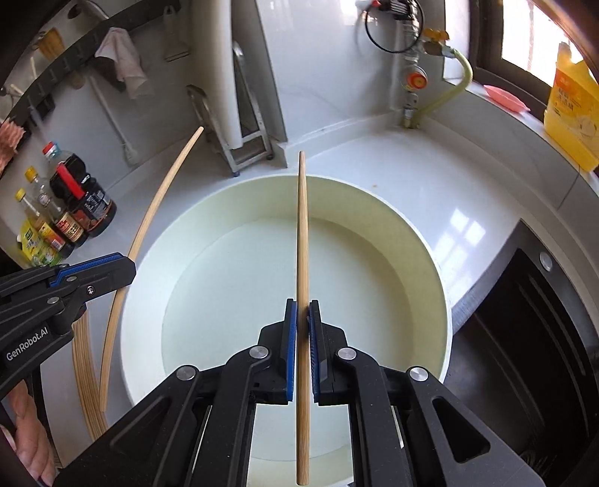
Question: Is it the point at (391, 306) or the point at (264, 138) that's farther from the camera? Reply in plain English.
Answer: The point at (264, 138) is further away.

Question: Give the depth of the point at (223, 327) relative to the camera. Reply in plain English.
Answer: 213mm.

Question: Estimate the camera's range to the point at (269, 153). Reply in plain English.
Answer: The point at (269, 153) sits about 388mm away.

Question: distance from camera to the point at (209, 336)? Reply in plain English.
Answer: 210mm or so.

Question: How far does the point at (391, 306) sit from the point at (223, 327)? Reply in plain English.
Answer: Looks like 165mm.

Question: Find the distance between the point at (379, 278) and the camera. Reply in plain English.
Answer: The camera is 219mm from the point at (379, 278).

